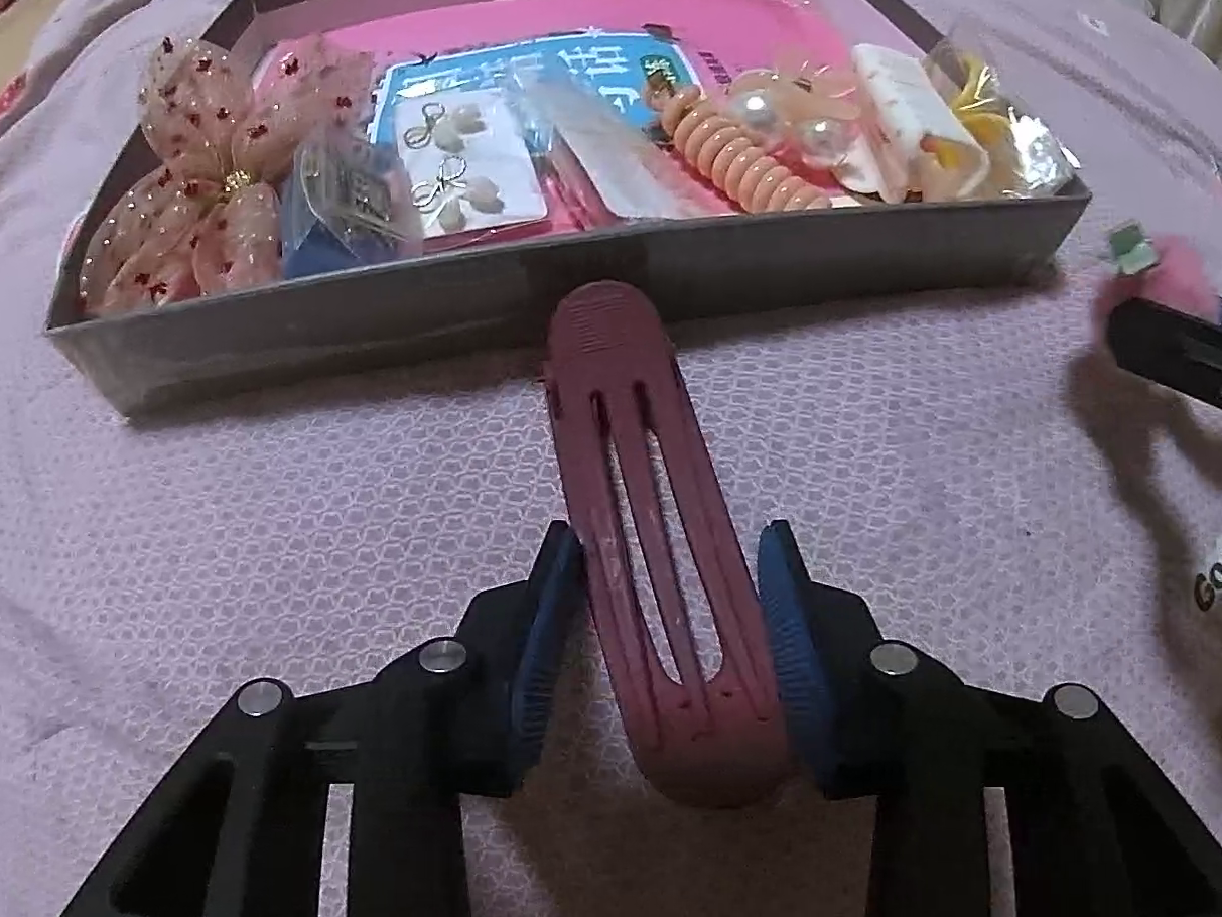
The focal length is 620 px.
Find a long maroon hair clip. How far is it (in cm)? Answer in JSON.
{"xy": [647, 497], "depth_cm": 12.0}
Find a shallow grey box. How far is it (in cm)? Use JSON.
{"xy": [464, 301], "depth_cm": 12.9}
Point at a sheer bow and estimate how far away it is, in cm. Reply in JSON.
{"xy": [198, 174], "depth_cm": 13.7}
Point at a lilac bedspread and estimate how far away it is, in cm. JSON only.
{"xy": [264, 557], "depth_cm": 11.3}
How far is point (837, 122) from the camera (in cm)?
17.9
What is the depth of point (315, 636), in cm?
10.6
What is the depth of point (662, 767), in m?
0.093
